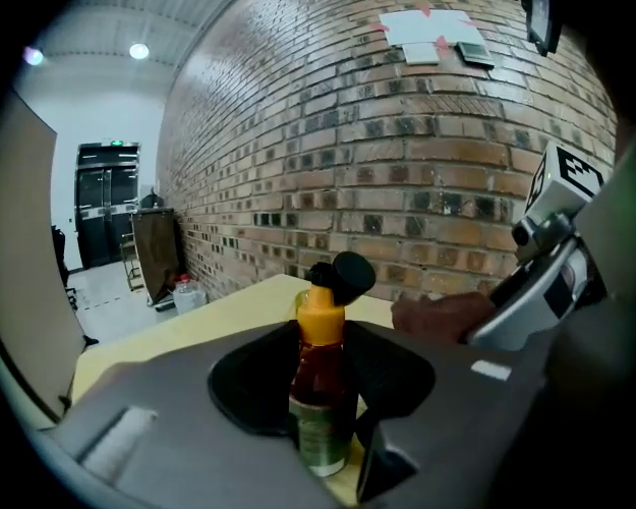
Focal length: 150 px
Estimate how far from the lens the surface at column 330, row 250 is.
44.7 centimeters
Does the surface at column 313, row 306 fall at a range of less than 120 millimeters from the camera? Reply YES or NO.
YES
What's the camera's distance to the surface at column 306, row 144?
40.4 centimeters
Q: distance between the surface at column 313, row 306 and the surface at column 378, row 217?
32.5 centimeters
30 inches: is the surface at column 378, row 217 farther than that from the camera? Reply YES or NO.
NO
